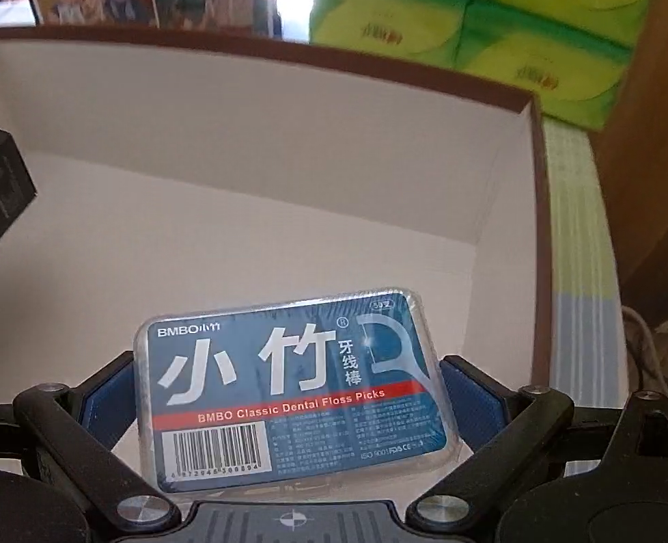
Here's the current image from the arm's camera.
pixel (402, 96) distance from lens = 22.8 centimetres
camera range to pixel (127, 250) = 29.2 centimetres
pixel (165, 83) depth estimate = 25.6 centimetres
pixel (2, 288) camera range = 27.0 centimetres
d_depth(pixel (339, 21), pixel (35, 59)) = 13.1 centimetres
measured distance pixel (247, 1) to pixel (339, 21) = 7.9 centimetres
